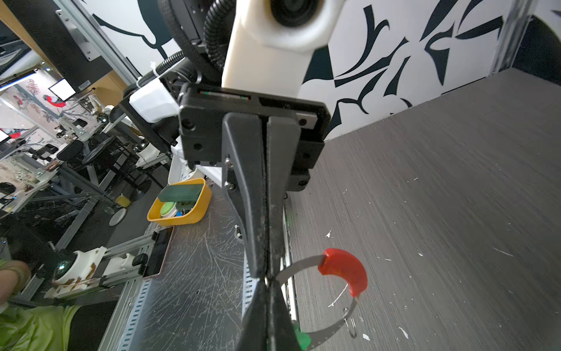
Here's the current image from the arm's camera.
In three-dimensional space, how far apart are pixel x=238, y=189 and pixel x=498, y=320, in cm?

44.0cm

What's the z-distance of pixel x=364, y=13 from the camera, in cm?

51.4cm

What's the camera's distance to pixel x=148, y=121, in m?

0.374m

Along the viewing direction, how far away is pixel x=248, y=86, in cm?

11.7cm

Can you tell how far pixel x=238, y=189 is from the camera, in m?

0.135m

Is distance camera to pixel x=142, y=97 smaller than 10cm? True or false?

false

